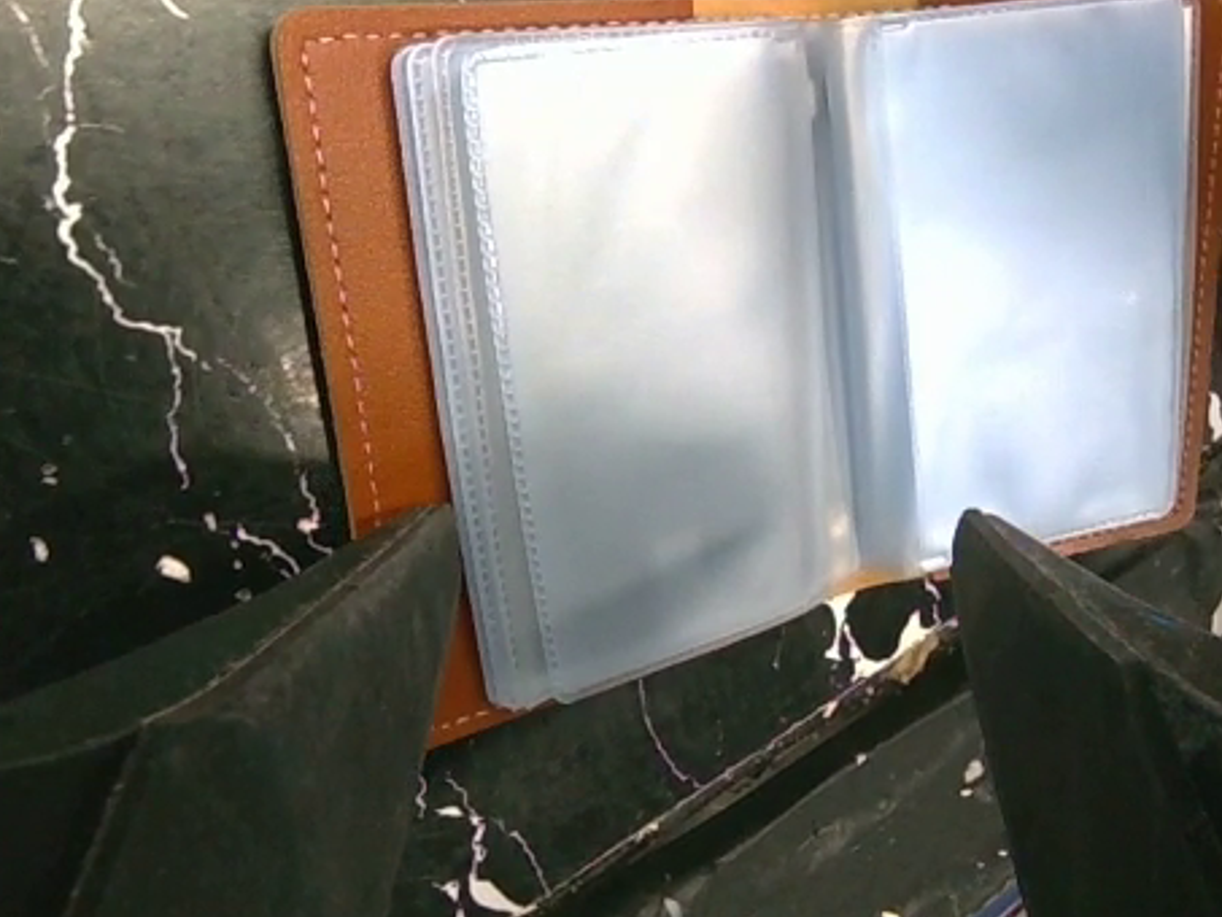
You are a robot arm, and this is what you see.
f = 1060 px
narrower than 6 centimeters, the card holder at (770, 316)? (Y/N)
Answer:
N
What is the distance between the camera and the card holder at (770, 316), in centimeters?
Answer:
16.0 centimeters
